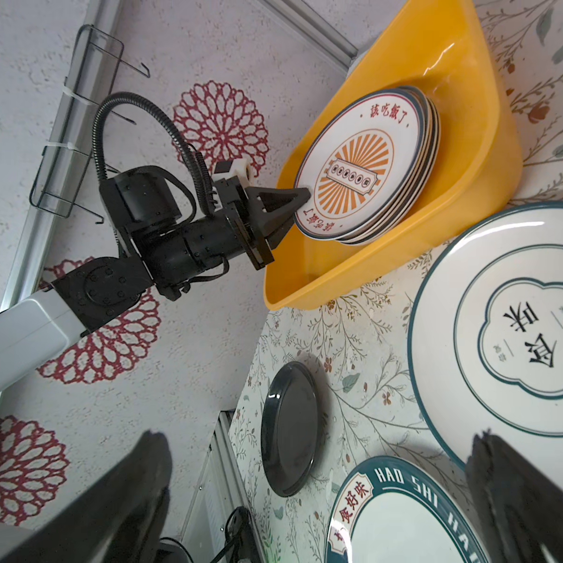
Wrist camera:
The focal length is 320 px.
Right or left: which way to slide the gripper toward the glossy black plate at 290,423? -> left
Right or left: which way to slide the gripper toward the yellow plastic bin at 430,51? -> right
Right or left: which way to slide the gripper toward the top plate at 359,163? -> right
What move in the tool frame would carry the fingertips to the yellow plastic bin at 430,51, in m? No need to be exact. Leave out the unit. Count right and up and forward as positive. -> (0.12, 0.14, 0.36)
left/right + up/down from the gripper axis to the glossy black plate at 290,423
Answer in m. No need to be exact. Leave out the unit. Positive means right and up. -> (-0.05, -0.28)
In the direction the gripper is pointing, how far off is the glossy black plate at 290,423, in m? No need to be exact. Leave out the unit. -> 0.24
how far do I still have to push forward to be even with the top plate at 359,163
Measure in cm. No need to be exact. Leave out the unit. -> 33
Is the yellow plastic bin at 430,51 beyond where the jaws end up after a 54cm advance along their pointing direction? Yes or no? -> no
